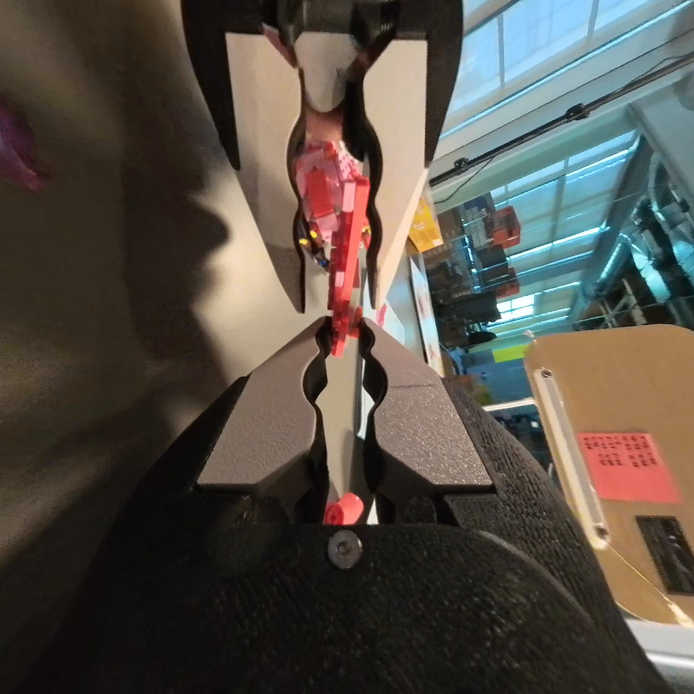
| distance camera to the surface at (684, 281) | 3.272m |
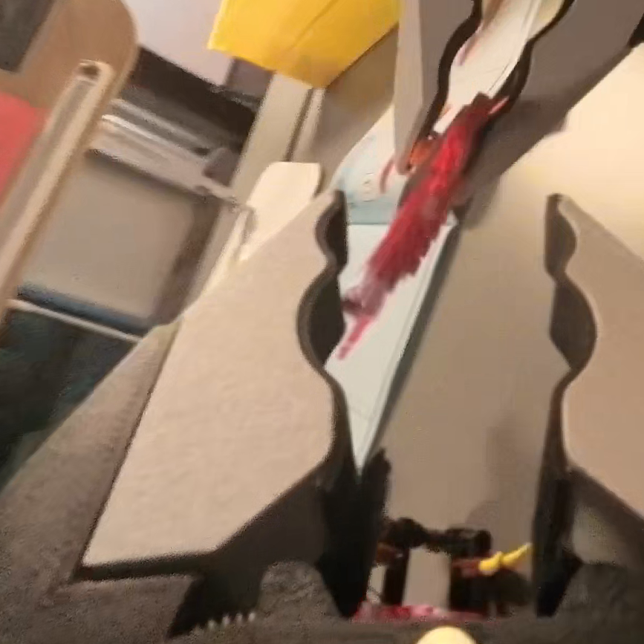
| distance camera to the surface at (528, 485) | 0.192m |
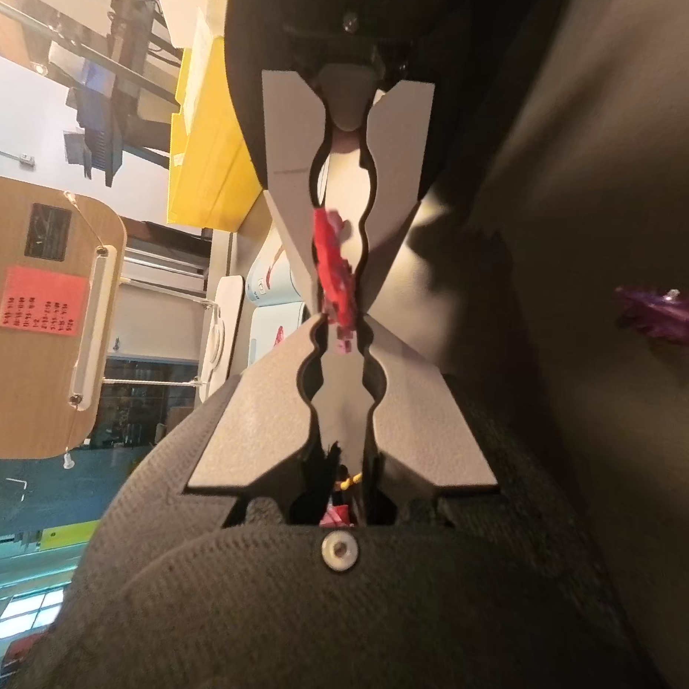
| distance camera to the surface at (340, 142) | 0.161m |
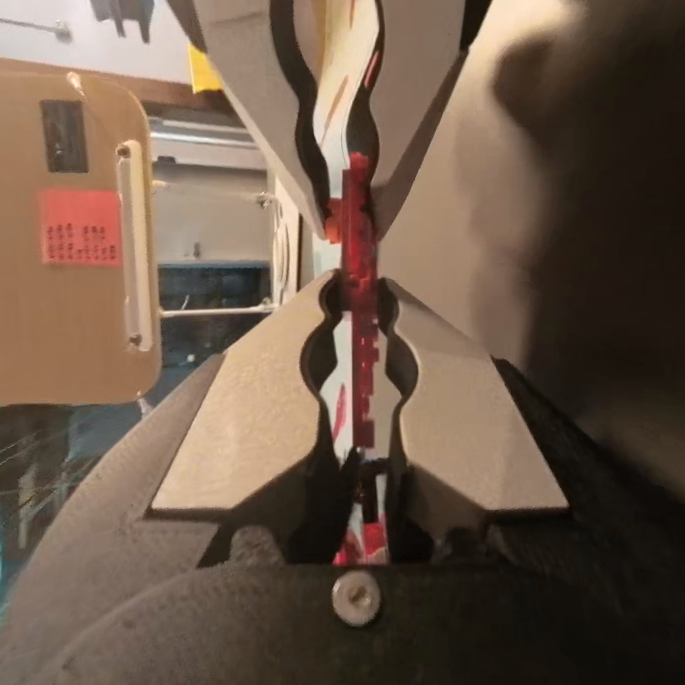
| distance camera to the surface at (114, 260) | 0.447m |
